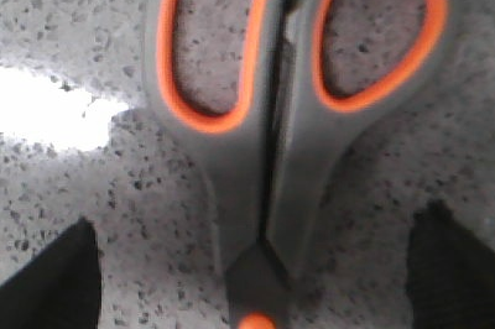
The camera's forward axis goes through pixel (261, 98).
**Question:** From the gripper's fingertips, what is the position of the scissors, in m? Axes: x right, y down, z forward.
**Answer:** (-0.008, -0.012, 0.042)

